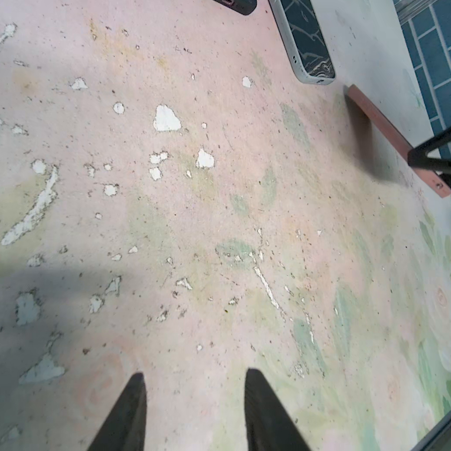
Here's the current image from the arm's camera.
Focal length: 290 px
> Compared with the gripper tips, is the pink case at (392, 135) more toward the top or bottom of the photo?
Top.
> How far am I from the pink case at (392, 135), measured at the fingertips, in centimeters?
Around 33.2 cm.
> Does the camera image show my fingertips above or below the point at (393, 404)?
Above.
